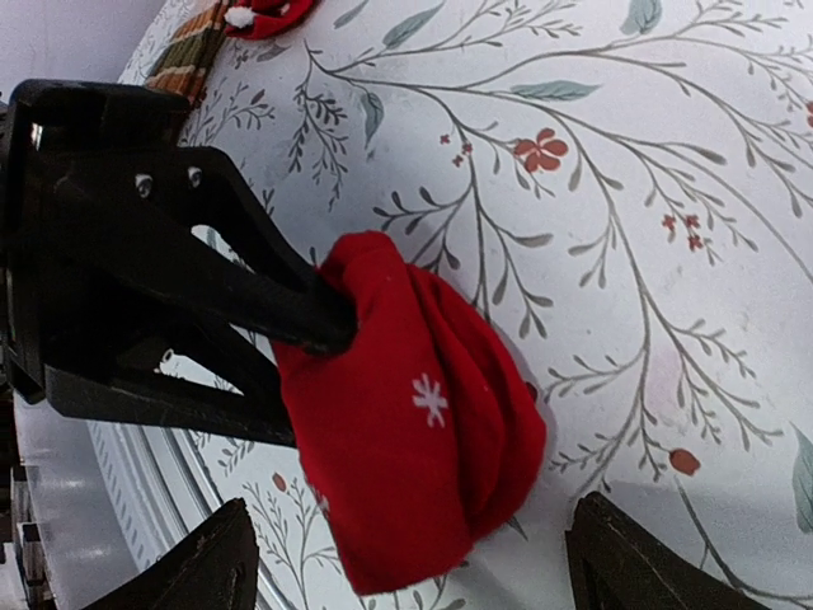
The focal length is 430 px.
to reach the socks at <419, 420> the gripper should move how much each direction in its frame
Answer in a sentence.
I'd say 0.1 cm to the right, 2.7 cm up and 0.8 cm forward.
